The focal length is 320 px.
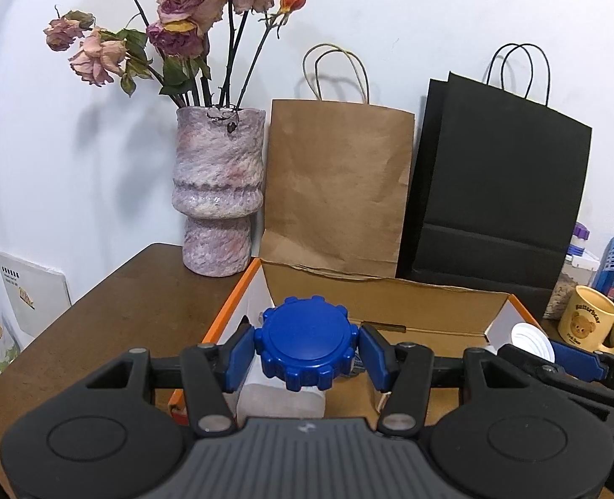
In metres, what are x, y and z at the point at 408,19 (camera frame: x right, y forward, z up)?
(0.158, 0.377, 0.362)

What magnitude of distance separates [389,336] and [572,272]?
34.4 cm

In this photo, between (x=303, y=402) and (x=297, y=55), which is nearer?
(x=303, y=402)

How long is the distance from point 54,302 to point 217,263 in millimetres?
671

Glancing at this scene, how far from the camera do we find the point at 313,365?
0.133 metres

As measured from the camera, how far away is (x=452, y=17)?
1.186ft

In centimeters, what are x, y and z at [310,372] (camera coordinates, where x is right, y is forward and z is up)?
(0.2, 13.2, -5.4)

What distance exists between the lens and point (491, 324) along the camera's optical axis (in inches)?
14.31

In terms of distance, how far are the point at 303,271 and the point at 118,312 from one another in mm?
240

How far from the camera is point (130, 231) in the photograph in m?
0.575

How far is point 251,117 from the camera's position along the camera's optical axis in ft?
1.246

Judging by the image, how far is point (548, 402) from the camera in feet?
0.175

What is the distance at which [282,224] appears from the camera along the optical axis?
1.541ft

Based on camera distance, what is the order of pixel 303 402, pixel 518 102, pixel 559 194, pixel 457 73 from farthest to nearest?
1. pixel 457 73
2. pixel 559 194
3. pixel 518 102
4. pixel 303 402

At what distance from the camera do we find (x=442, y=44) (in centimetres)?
38.4

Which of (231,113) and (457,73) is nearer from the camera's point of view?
(231,113)

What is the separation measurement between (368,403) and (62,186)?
2.466ft

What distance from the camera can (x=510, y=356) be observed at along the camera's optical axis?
6.06 inches

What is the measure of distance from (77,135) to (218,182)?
0.431 metres

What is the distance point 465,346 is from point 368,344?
29.6cm

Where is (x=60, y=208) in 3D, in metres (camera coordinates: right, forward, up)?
(-0.591, 0.580, 0.101)

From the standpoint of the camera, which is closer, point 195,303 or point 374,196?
point 195,303

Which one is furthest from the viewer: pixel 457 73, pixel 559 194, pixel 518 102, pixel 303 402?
pixel 457 73
